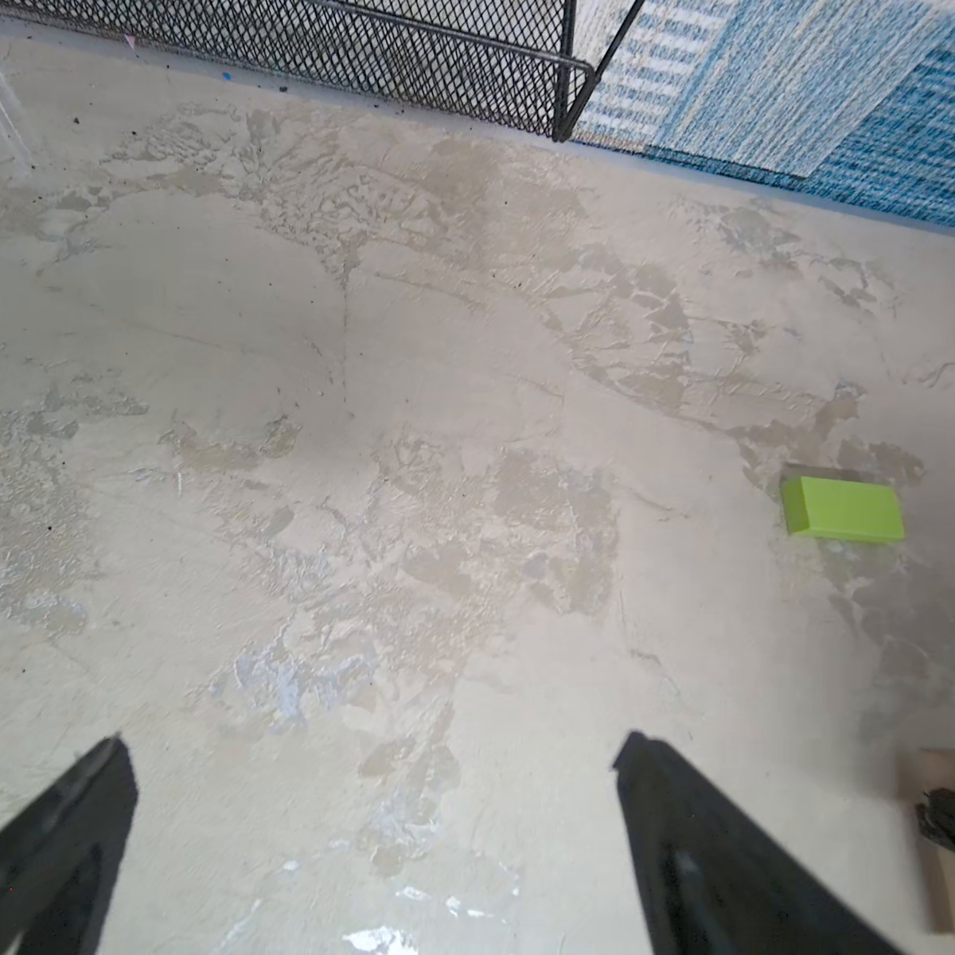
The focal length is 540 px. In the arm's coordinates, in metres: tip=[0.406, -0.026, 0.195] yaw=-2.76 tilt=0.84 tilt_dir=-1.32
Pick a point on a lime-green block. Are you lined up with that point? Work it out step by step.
Lime-green block: pixel (843, 510)
Where the gripper would land if lowered vertically: (348, 714)
Error right in the picture ≈ 0.278 m
Error up in the picture ≈ 0.096 m
Picture right, in the arm's axes = (cos(yaw), sin(yaw)) = (cos(-2.76), sin(-2.76)) = (-0.928, -0.372)
Picture up, in the arm's axes = (-sin(yaw), cos(yaw)) = (0.372, -0.928)
Move = error right * picture right + error up * picture up = 0.278 * (-0.928, -0.372) + 0.096 * (0.372, -0.928) = (-0.222, -0.193) m
Target = tip + move = (0.406, -0.026) + (-0.222, -0.193) = (0.184, -0.219) m
Length of the move = sqrt((-0.222)^2 + (-0.193)^2) = 0.294 m
Lined up (within 0.02 m)? 0.294 >= 0.02, so no
